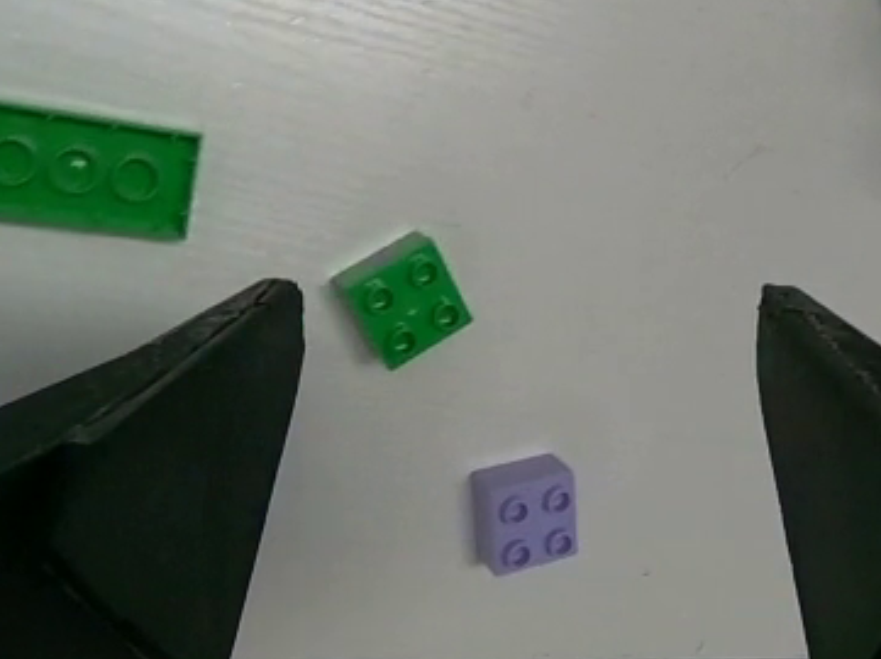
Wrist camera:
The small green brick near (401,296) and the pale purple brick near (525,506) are 3.4 in apart.
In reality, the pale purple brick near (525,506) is 1.4 in wide.
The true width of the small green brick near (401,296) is 1.2 in.
